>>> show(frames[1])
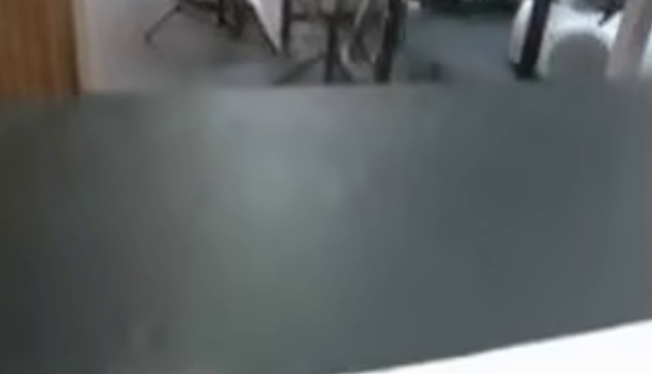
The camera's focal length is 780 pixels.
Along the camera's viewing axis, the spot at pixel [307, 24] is 3.63 m out.
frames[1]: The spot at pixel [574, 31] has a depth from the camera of 2.89 m.
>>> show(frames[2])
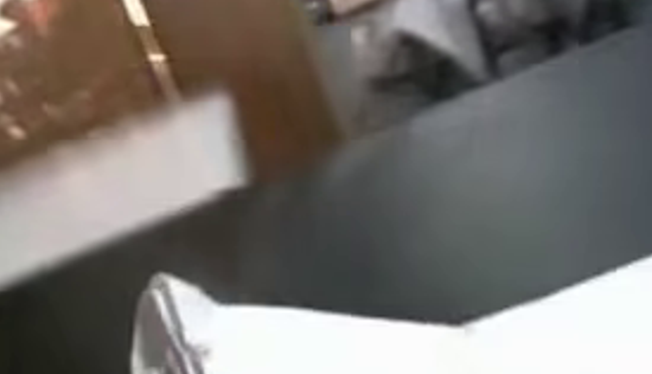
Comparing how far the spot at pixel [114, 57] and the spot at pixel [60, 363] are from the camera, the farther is the spot at pixel [114, 57].
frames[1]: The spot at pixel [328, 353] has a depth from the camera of 0.35 m.
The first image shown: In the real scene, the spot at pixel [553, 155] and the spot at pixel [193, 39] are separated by 3.02 m, point to point.
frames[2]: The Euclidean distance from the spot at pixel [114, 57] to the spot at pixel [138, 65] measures 0.04 m.
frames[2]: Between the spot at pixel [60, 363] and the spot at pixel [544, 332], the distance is 0.28 m.
